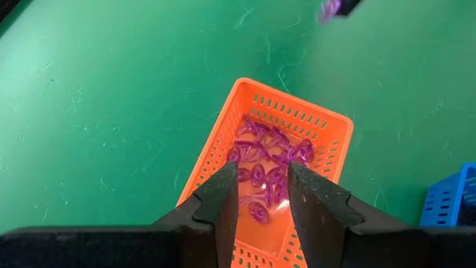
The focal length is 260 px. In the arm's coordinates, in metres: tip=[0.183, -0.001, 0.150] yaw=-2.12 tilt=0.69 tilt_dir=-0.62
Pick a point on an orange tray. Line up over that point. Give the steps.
Orange tray: at (279, 161)
Going straight down, the gripper lands at: (241, 199)
Error right in the image ≈ 0.039 m
Error up in the image ≈ 0.038 m
Image right, in the arm's axes = (cos(yaw), sin(yaw)) = (cos(-2.12), sin(-2.12)) = (-0.522, -0.853)
Image up, in the arm's axes = (-sin(yaw), cos(yaw)) = (0.853, -0.522)
Move = error right × image right + error up × image up = 0.039 × (-0.522, -0.853) + 0.038 × (0.853, -0.522) = (0.012, -0.053) m
Target = tip + move = (0.183, -0.001) + (0.012, -0.053) = (0.195, -0.054) m
Distance to move = √(0.012² + (-0.053)²) = 0.054 m
Lined up already (within 0.02 m)? 0.054 ≥ 0.02, so no
